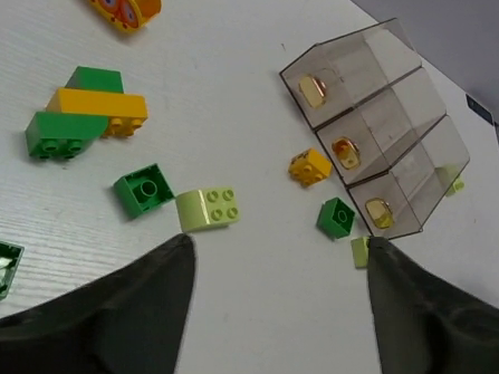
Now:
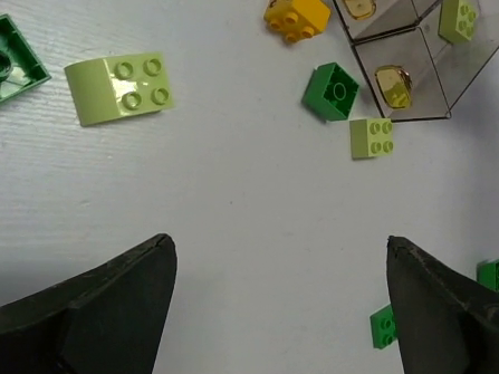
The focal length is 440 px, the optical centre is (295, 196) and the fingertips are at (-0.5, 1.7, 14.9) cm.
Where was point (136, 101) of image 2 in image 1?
[219, 215]
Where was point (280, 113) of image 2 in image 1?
[302, 232]
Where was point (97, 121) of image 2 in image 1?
[193, 227]
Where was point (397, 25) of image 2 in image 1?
[377, 171]
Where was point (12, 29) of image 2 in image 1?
[158, 171]
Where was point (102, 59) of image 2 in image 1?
[198, 190]
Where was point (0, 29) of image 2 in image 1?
[152, 171]
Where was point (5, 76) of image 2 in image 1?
[151, 196]
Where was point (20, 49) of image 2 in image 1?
[160, 182]
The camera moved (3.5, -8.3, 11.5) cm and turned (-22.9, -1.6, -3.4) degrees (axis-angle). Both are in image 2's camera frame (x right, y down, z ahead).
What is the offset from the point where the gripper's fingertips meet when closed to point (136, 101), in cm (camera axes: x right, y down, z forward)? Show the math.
Same point in image 1: (219, 215)
Lens distortion: small
Without the rotation = (219, 215) rotated by (22.9, 1.6, 3.4) degrees = (231, 28)
Disparity in x = 231 - 136 = 95 px
Pixels from centre = 231 - 295 = -64 px
Depth = (focal length × move right - pixels from centre × move ahead) / disparity = (440 × 3.5 - (-64) × 11.5) / 95 = (1540 - (-736)) / 95 = 2276 / 95 = 24.0 cm
Right of the camera = (x - centre x) × depth / focal length = (136 - 295) × 24.0 / 440 = -8.7 cm
Down from the camera = (y - centre y) × depth / focal length = (101 - 196) × 24.0 / 440 = -5.2 cm
Offset = (right, down, depth) - fingertips = (-8.7, -5.2, 24.0) - (-0.5, 1.7, 14.9) = (-8.2, -6.9, 9.1) cm
Would closing now pinch that exact spot? no
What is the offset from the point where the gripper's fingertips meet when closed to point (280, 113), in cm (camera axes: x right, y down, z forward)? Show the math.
Same point in image 1: (302, 232)
Lens distortion: small
Without the rotation = (302, 232) rotated by (22.9, 1.6, 3.4) degrees = (318, 52)
Disparity in y = 52 - 113 = -61 px
Pixels from centre = 52 - 196 = -144 px
Depth = (focal length × move down - pixels from centre × move ahead) / disparity = (440 × (-8.3) - (-144) × 11.5) / (-61) = (-3652 - (-1656)) / (-61) = -1996 / (-61) = 32.7 cm
Right of the camera = (x - centre x) × depth / focal length = (280 - 295) × 32.7 / 440 = -1.1 cm
Down from the camera = (y - centre y) × depth / focal length = (113 - 196) × 32.7 / 440 = -6.2 cm
Offset = (right, down, depth) - fingertips = (-1.1, -6.2, 32.7) - (-0.5, 1.7, 14.9) = (-0.6, -7.9, 17.8) cm
Would closing now pinch that exact spot? no
